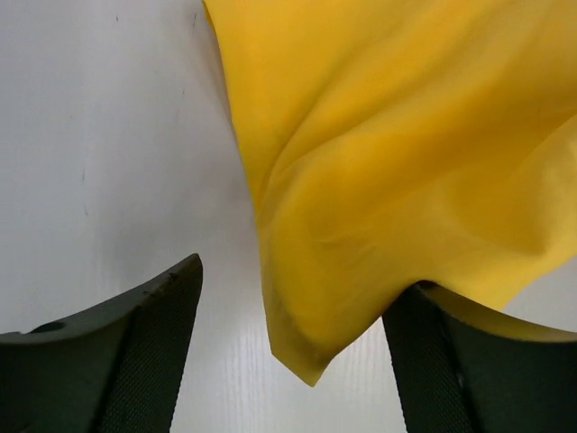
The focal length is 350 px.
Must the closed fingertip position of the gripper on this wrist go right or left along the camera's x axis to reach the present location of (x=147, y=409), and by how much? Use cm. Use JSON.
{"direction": "left", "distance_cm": 3.6}

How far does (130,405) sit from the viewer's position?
83mm

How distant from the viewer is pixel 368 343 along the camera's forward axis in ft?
0.77

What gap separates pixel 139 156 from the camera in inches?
8.15

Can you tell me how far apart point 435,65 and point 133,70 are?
180 mm

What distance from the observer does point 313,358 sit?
141 millimetres

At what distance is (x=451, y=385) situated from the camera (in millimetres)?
79

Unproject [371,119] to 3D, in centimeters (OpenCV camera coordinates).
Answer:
(4.6, -5.6, 19.4)

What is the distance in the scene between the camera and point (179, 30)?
213mm

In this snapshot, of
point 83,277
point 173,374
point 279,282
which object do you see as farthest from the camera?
point 83,277

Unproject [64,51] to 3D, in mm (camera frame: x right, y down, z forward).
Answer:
(-131, -98, 200)

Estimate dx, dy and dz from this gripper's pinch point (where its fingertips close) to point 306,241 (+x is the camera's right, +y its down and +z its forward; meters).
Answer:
(0.009, -0.007, 0.013)

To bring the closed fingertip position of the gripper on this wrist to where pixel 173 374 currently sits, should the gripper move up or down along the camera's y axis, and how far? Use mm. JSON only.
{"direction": "down", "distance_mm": 33}

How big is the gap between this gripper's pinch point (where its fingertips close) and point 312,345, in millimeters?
36

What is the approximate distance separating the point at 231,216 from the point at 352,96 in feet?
0.34

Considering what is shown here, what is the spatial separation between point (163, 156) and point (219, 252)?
6.7 cm

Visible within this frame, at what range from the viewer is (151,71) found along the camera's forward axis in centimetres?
20.9

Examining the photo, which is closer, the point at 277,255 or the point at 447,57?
the point at 277,255

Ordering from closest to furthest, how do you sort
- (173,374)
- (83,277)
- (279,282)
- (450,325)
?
(450,325)
(173,374)
(279,282)
(83,277)

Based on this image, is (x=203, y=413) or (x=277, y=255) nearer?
(x=277, y=255)

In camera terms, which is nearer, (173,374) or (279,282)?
(173,374)

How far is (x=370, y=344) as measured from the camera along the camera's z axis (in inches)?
9.22

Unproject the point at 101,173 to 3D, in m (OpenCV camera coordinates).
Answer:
(-0.111, -0.027, 0.203)

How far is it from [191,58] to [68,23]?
71 mm

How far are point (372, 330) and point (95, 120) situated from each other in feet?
0.72

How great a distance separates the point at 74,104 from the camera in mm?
201

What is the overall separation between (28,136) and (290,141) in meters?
0.15
